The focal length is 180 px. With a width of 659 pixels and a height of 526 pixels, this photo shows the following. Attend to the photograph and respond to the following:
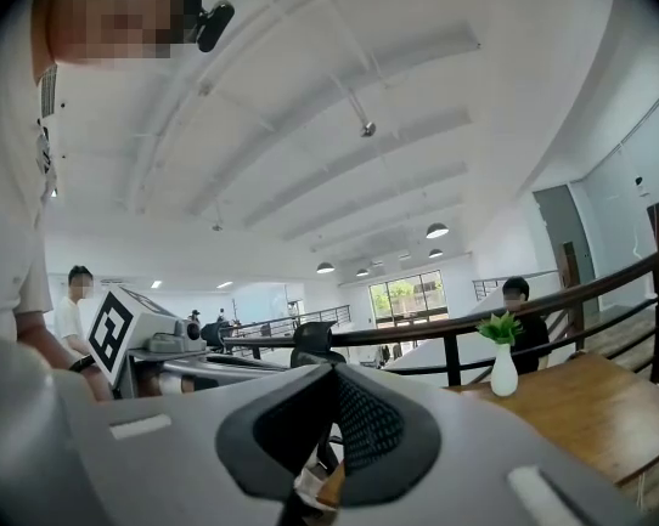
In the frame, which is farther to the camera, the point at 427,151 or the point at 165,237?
the point at 165,237

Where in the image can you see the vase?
[505, 365]

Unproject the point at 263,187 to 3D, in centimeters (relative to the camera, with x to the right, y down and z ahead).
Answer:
(-147.5, -169.3, 387.8)

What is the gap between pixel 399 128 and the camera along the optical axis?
282.9 cm

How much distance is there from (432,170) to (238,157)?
427.4 cm

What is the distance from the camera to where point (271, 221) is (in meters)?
5.17

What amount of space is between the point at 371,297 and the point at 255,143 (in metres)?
6.12

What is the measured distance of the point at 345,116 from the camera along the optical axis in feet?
8.31

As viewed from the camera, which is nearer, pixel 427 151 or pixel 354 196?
pixel 427 151

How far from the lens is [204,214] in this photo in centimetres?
406.3

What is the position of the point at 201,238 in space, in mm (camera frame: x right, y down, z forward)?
(-3554, -718, 4551)

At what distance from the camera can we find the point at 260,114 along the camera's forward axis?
222.5 cm

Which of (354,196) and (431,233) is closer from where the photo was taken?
(431,233)

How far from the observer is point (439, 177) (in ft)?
13.31

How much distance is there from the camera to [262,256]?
5675 mm

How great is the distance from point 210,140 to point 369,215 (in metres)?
4.41

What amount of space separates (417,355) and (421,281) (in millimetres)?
5030

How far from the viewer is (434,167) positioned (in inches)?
151.03
